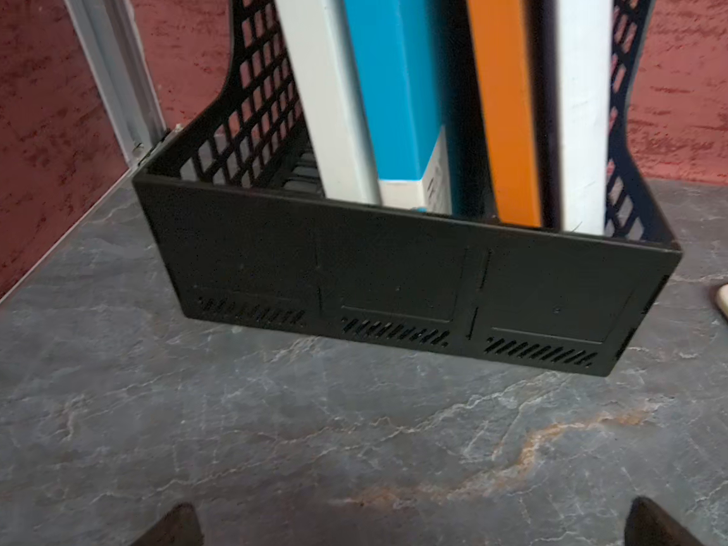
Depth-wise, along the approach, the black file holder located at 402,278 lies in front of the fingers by 13 centimetres.
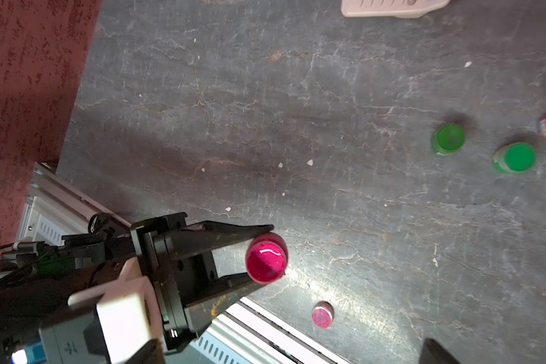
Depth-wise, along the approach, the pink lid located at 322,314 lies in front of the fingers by 24 centimetres.
